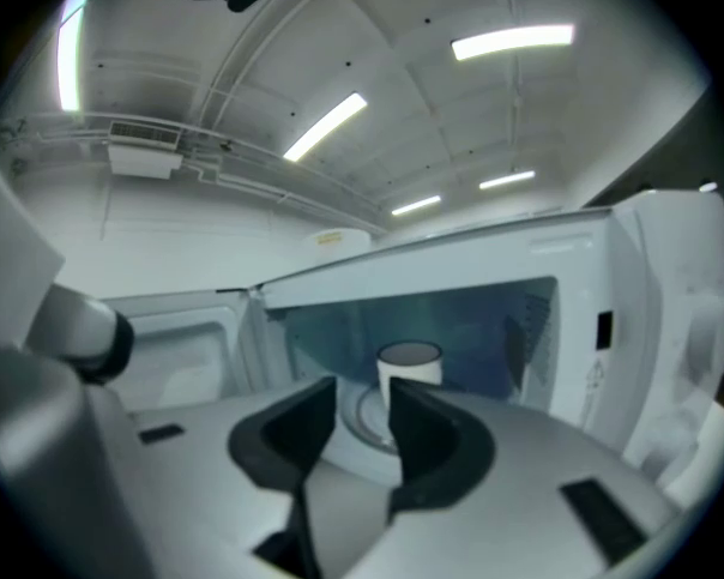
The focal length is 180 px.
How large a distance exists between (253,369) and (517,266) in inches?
10.64

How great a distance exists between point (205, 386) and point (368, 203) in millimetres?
5398

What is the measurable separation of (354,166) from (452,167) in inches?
91.57

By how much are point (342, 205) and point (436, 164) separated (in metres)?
2.561

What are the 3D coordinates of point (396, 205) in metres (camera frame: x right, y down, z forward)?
(1.047, -2.560, 5.186)

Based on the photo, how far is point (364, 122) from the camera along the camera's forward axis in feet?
7.960

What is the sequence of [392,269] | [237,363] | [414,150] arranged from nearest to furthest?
[392,269] < [237,363] < [414,150]

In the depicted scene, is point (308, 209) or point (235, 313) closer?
point (235, 313)

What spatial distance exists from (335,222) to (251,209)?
2087mm

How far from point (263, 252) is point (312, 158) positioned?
216.2 cm

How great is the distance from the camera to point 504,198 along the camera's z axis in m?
3.660

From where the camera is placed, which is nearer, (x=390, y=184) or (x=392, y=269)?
(x=392, y=269)

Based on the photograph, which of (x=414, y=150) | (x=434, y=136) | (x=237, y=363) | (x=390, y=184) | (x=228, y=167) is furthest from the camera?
(x=390, y=184)

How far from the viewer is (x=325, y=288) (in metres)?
0.150

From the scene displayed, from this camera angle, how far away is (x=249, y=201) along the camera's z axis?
8.959 ft

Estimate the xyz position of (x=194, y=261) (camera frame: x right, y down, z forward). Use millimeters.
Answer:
(-2371, -398, 1995)

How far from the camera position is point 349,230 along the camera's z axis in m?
0.211

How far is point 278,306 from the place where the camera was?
7.52 inches

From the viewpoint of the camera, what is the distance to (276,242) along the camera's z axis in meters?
3.085

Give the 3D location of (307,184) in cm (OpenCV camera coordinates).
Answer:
(-116.7, -228.1, 348.5)

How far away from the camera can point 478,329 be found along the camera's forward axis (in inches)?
11.41

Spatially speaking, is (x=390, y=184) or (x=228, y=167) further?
(x=390, y=184)

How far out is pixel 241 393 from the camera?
178 millimetres
